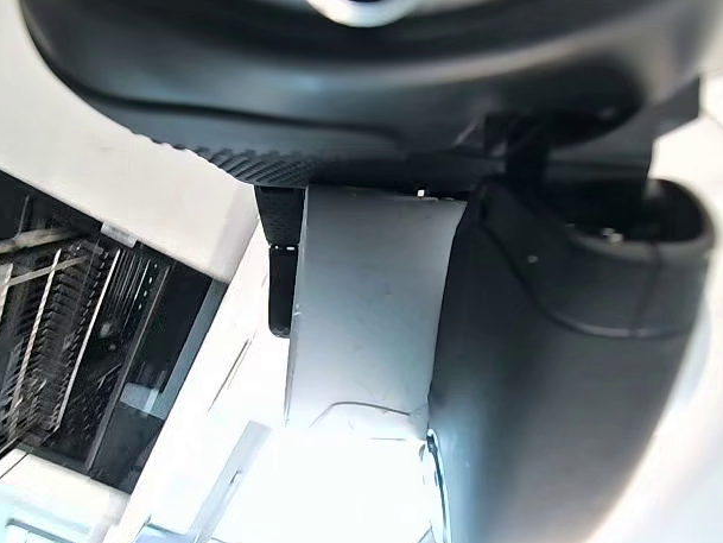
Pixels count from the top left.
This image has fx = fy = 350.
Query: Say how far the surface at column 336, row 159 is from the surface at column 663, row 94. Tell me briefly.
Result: Around 5.3 cm.
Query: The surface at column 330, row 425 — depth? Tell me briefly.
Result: I'd say 8.3 cm.
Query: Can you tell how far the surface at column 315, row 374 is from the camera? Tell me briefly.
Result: The depth is 8.2 cm.
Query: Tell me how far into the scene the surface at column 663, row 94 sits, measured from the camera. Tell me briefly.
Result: Depth: 4.5 cm.
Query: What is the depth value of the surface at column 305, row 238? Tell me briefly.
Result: The surface at column 305, row 238 sits about 8.3 cm away.
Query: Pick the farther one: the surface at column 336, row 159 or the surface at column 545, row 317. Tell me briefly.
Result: It would be the surface at column 336, row 159.
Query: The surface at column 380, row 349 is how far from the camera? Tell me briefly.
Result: It's about 8.0 cm away.
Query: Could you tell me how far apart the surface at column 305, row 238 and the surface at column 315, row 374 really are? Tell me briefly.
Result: Close to 3.2 cm.
